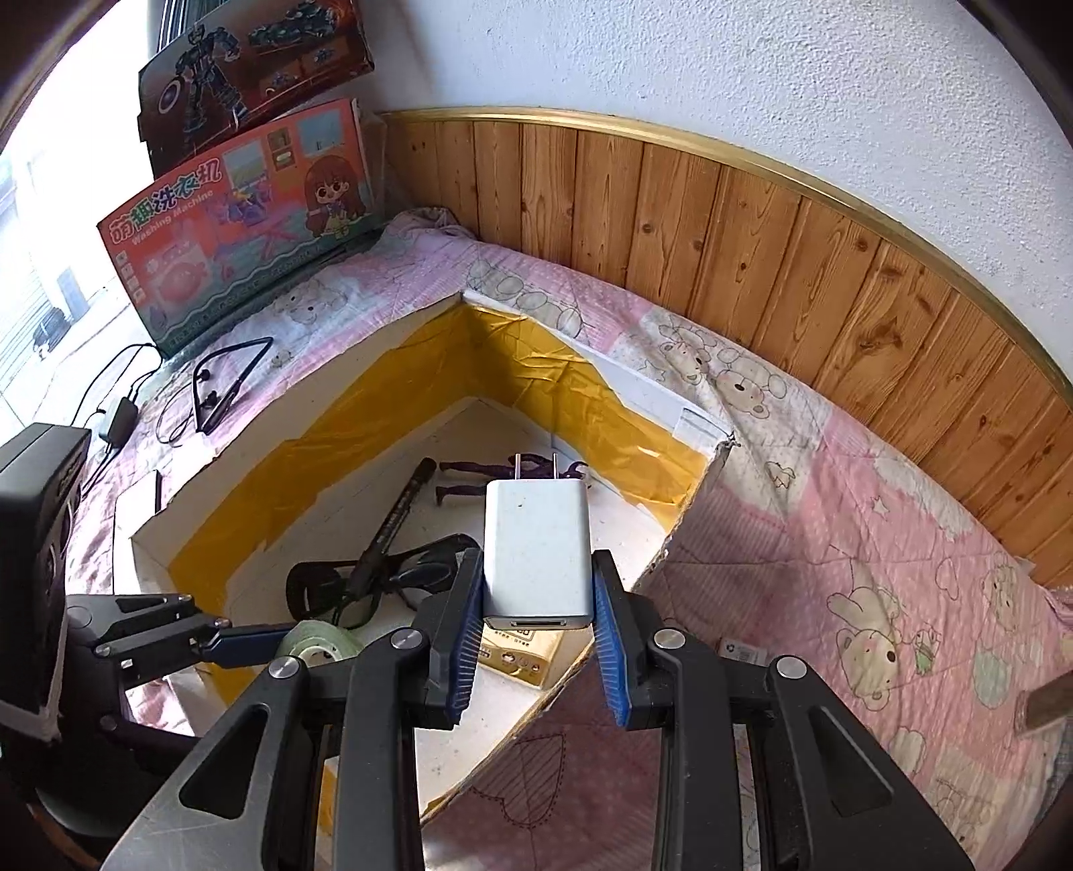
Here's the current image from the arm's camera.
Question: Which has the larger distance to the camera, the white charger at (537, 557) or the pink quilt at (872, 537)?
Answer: The pink quilt.

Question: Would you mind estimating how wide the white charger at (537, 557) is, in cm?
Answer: Around 3.0 cm.

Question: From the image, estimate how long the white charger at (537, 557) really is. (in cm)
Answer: Around 4.4 cm.

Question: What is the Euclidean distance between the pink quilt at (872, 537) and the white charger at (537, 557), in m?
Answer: Around 0.372 m.

